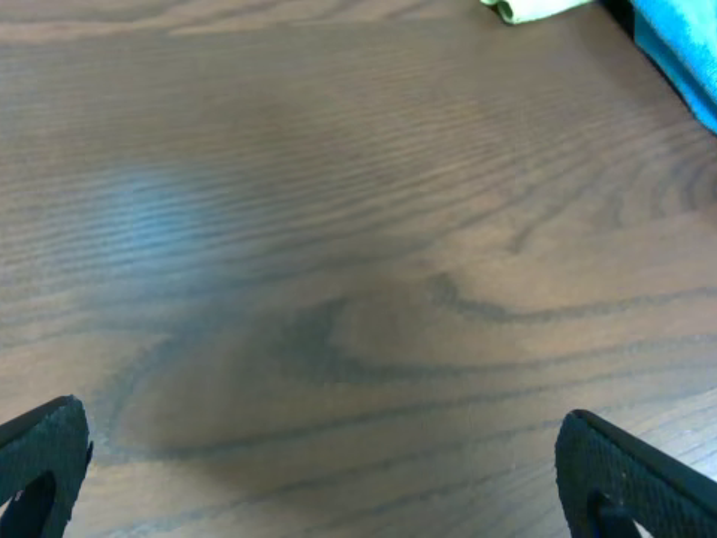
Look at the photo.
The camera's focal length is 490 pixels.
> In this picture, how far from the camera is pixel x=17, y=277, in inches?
7.6 in.
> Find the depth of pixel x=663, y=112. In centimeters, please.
Depth: 35.1 cm.
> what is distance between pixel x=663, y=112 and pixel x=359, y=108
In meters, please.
Estimated: 0.223 m.
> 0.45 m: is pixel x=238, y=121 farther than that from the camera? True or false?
false
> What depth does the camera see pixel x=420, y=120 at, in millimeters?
About 290 mm from the camera.
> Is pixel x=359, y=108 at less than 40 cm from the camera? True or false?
true
